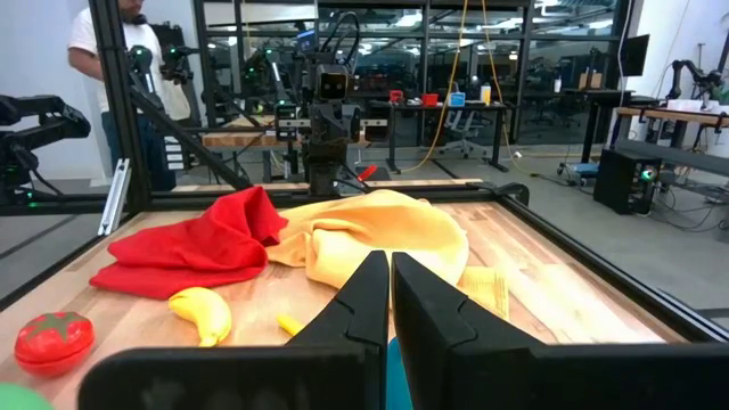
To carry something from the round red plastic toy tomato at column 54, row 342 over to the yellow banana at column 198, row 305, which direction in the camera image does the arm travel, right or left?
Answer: right
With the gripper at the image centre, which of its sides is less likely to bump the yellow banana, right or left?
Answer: right
